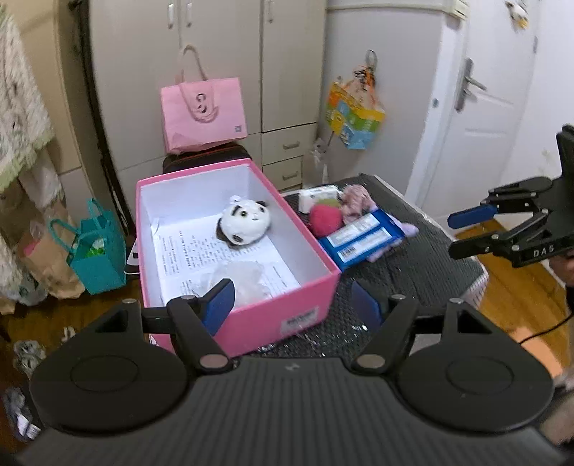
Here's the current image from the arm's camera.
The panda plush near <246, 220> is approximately 8.3 cm in width.
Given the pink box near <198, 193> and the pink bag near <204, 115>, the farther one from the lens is the pink bag.
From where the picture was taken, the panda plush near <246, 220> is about 40.3 cm away.
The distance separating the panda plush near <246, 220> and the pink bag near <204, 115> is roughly 71.5 cm.
